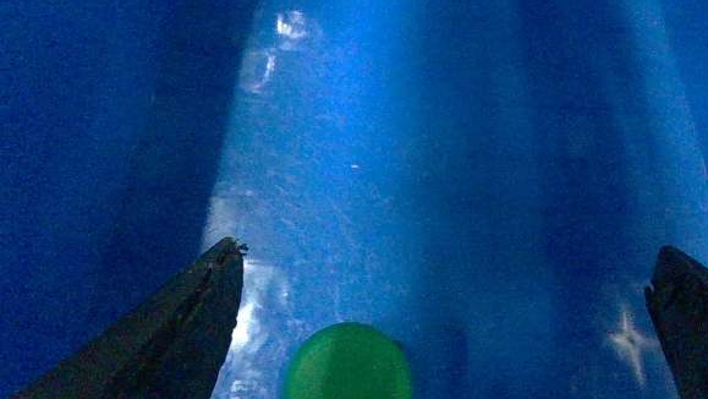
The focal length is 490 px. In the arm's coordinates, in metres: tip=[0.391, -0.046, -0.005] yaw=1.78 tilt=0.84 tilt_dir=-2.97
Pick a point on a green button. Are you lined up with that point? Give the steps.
Green button: at (349, 376)
Spot straight below the gripper: (407, 283)
Gap right in the image ≈ -0.022 m
Gap up in the image ≈ -0.029 m
Image right, in the arm's axes = (cos(yaw), sin(yaw)) = (cos(1.78), sin(1.78)) = (-0.208, 0.978)
Image up, in the arm's axes = (-sin(yaw), cos(yaw)) = (-0.978, -0.208)
Move = gap right × image right + gap up × image up = -0.022 × (-0.208, 0.978) + (-0.029) × (-0.978, -0.208) = (0.033, -0.015) m
New position = tip + move = (0.391, -0.046) + (0.033, -0.015) = (0.424, -0.061) m
Length of the move = √(0.033² + (-0.015)²) = 0.036 m
Lined up (within 0.02 m)? 0.036 ≥ 0.02, so no
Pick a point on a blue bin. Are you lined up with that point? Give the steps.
Blue bin: at (465, 87)
Spot straight below the gripper: (407, 283)
Gap right in the image ≈ 0.034 m
Gap up in the image ≈ 0.116 m
Image right, in the arm's axes = (cos(yaw), sin(yaw)) = (cos(1.78), sin(1.78)) = (-0.208, 0.978)
Image up, in the arm's axes = (-sin(yaw), cos(yaw)) = (-0.978, -0.208)
Move = gap right × image right + gap up × image up = 0.034 × (-0.208, 0.978) + 0.116 × (-0.978, -0.208) = (-0.121, 0.009) m
New position = tip + move = (0.391, -0.046) + (-0.121, 0.009) = (0.270, -0.037) m
Length of the move = √((-0.121)² + 0.009²) = 0.121 m
Lined up (within 0.02 m)? 0.121 ≥ 0.02, so no
